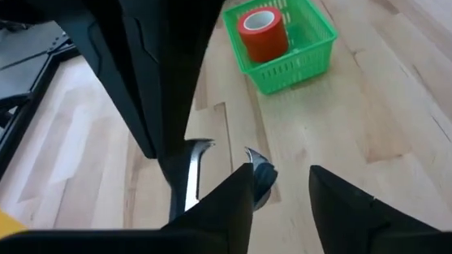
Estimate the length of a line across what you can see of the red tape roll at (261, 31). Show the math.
True size: about 6.2 cm
Edge pixels: (243, 41), (284, 27)
Size in the image = sqrt((284 - 243)^2 + (41 - 27)^2) = 43 px
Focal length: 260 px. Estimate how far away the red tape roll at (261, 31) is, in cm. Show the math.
Depth = focal length * true size / size in the image = 260 * 6.2 / 43 = 37.5 cm
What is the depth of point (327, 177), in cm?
9.3
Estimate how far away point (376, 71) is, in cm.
35.8
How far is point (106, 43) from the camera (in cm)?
10.2
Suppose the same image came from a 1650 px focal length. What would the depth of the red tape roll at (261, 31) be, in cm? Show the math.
Depth = focal length * true size / size in the image = 1650 * 6.2 / 43 = 237.9 cm
